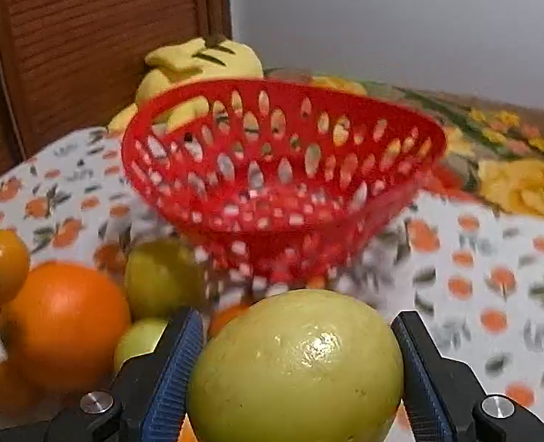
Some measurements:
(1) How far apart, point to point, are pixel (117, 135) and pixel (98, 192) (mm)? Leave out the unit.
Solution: 143
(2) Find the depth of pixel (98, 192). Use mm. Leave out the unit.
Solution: 458
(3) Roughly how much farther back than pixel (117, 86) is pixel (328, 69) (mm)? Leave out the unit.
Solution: 1183
